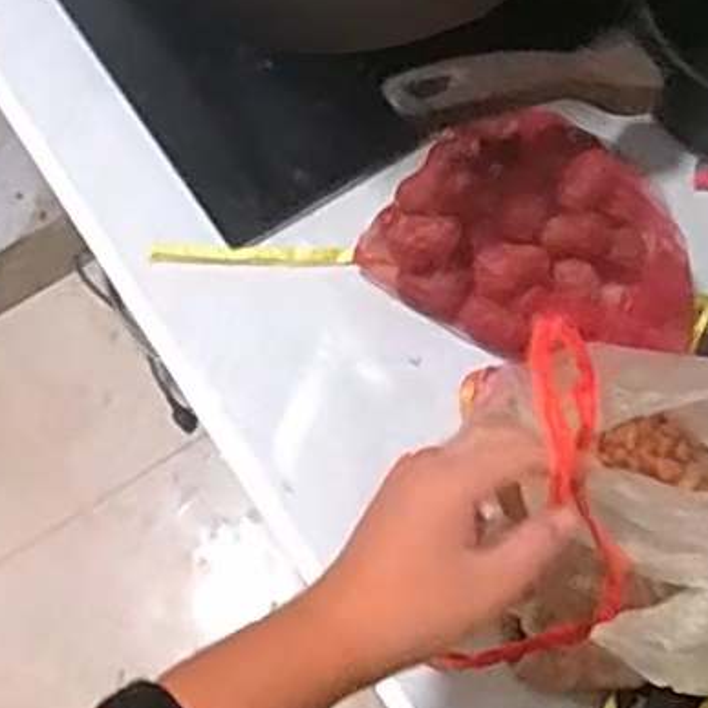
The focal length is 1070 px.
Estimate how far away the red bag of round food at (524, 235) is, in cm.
65.2
